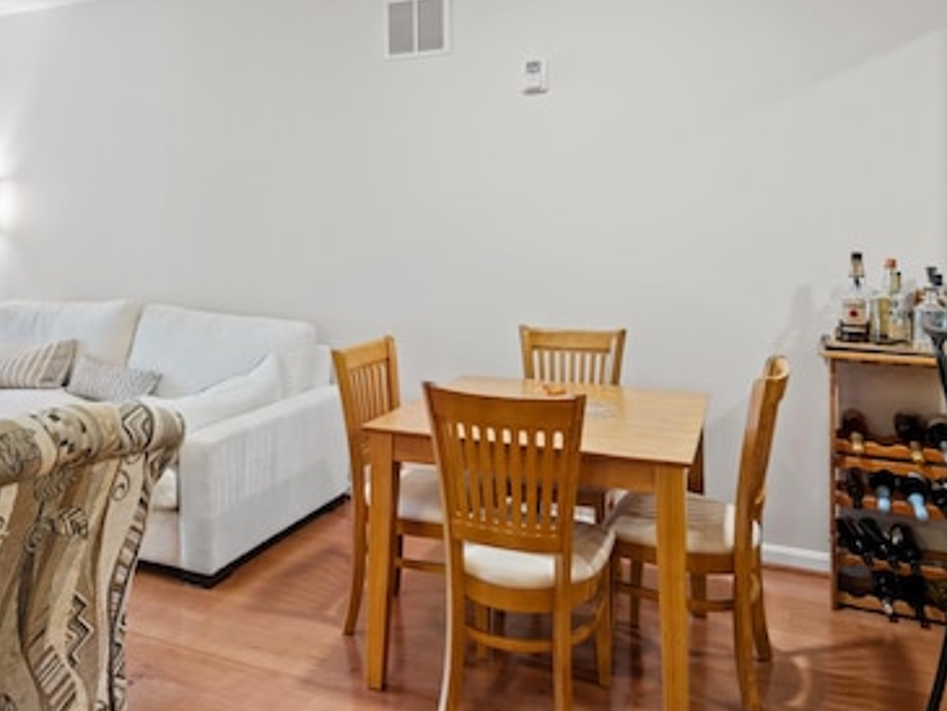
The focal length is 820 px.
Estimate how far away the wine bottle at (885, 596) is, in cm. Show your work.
Edge pixels: (881, 569), (890, 620)
Real span ~ 18.4 cm
Apparent span = sqrt((890 - 881)**2 + (620 - 569)**2) = 52 px
Depth = focal length * real span / apparent span = 820 * 18.4 / 52 = 290.2 cm
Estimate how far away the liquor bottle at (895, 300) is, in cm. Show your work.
Edge pixels: (890, 258), (894, 343)
Real span ~ 31.7 cm
Apparent span = sqrt((894 - 890)**2 + (343 - 258)**2) = 85 px
Depth = focal length * real span / apparent span = 820 * 31.7 / 85 = 305.8 cm
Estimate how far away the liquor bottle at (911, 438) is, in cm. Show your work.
Edge pixels: (911, 411), (917, 460)
Real span ~ 17.8 cm
Apparent span = sqrt((917 - 911)**2 + (460 - 411)**2) = 49 px
Depth = focal length * real span / apparent span = 820 * 17.8 / 49 = 297.9 cm
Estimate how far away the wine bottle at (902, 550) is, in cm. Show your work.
Edge pixels: (895, 521), (913, 574)
Real span ~ 20.0 cm
Apparent span = sqrt((913 - 895)**2 + (574 - 521)**2) = 56 px
Depth = focal length * real span / apparent span = 820 * 20.0 / 56 = 292.9 cm
